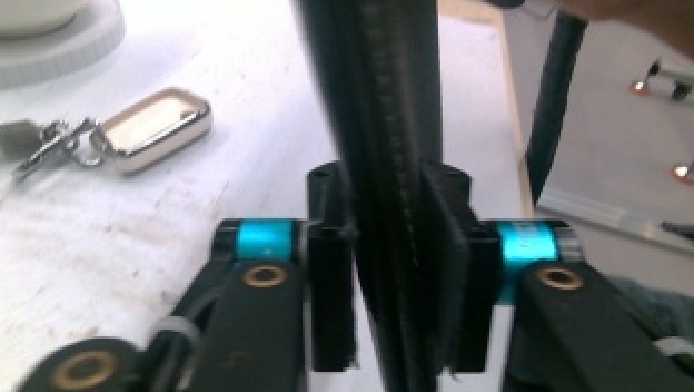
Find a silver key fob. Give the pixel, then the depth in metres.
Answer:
(147,130), 0.267 metres

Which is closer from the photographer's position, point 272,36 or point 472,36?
point 272,36

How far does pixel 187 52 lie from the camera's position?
358mm

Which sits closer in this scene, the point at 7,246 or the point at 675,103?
the point at 7,246

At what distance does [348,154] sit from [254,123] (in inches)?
9.43

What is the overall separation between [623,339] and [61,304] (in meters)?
0.206

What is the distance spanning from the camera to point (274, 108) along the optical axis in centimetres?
32.2

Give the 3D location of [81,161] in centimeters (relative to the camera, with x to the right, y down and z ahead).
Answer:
(-14.1, -1.8, 25.3)

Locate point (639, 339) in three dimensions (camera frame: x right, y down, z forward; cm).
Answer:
(3.8, 1.9, 6.2)

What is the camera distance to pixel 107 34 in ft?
1.112

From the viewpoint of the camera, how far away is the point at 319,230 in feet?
0.280

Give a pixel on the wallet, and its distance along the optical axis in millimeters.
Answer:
[388,154], 77 millimeters

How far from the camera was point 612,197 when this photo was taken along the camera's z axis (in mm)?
1441

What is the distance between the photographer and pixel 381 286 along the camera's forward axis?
0.087 metres

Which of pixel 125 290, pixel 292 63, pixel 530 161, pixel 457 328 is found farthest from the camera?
pixel 292 63

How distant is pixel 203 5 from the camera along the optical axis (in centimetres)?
42.0

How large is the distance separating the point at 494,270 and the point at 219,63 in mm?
316

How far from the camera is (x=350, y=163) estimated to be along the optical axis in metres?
0.078

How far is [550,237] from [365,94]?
0.042m
